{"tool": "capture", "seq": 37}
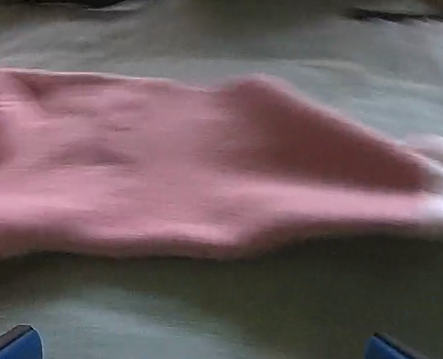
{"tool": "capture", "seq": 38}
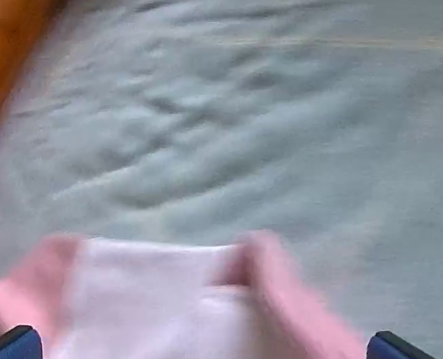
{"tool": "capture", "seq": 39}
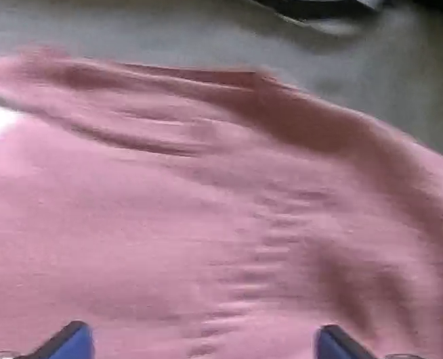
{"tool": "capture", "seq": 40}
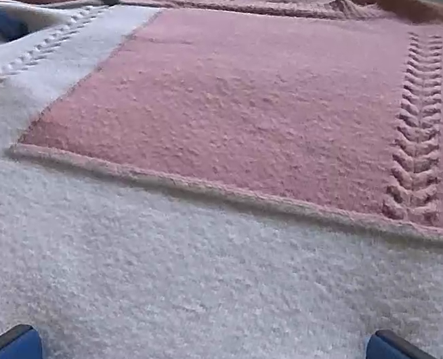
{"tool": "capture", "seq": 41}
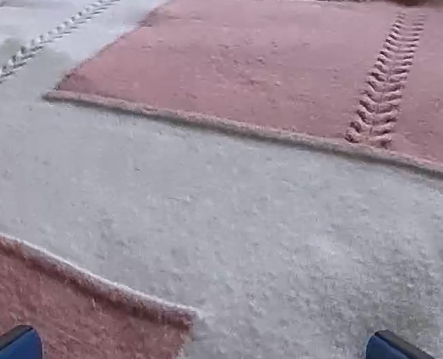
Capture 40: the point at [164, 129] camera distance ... 0.224 metres
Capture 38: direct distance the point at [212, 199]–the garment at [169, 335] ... 0.087 metres
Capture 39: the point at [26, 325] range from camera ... 0.205 metres
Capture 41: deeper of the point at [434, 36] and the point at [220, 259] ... the point at [434, 36]
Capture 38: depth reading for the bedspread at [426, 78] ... 0.222 metres
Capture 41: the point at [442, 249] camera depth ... 0.172 metres
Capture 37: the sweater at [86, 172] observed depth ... 0.281 metres
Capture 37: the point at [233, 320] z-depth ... 0.214 metres
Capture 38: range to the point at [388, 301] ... 0.184 metres
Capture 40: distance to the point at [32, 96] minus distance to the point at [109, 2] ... -0.065 metres
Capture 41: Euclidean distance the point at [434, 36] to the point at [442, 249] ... 0.200 metres
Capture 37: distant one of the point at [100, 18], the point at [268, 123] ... the point at [100, 18]
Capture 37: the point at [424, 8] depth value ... 0.513 metres
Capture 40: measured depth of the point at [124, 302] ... 0.153 metres
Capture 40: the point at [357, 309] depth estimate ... 0.148 metres
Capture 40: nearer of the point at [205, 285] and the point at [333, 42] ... the point at [205, 285]
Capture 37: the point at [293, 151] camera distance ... 0.269 metres
